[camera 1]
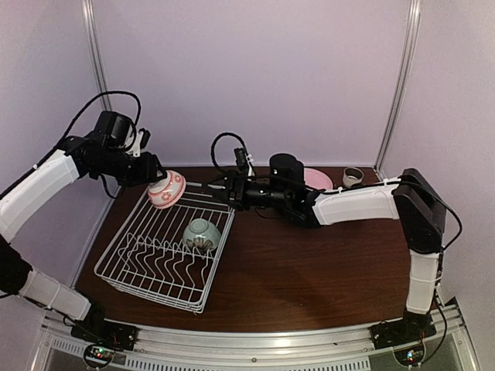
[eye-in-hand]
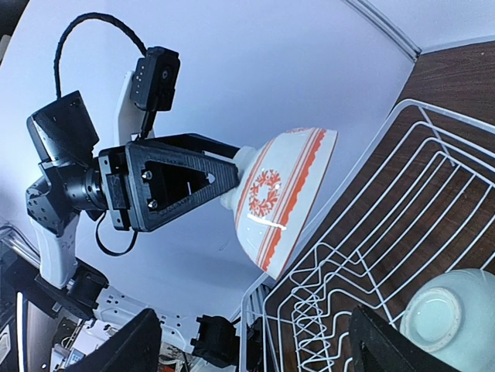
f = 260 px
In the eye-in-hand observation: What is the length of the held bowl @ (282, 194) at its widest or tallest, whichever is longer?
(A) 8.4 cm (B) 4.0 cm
A

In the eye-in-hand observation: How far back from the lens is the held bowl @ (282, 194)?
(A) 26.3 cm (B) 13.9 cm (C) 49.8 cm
B

